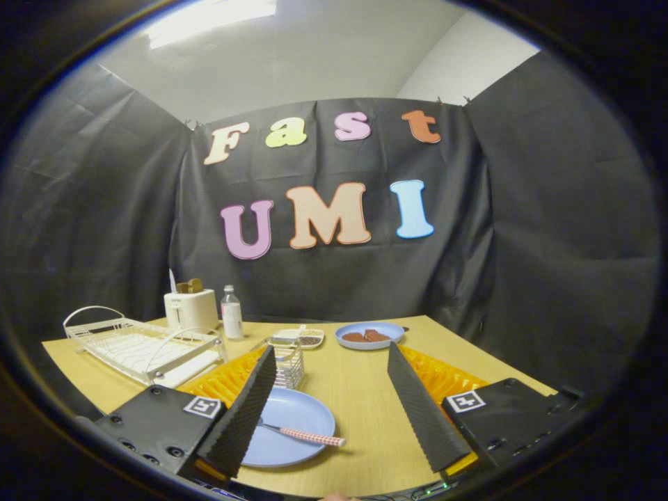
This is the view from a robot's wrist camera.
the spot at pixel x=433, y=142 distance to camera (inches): 39.4
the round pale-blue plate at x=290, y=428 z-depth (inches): 8.4
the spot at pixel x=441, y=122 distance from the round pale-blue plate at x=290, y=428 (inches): 60.3
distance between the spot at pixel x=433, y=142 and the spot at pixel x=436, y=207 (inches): 17.3
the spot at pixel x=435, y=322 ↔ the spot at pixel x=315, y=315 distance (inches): 21.3
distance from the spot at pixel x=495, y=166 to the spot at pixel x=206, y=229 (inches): 60.0
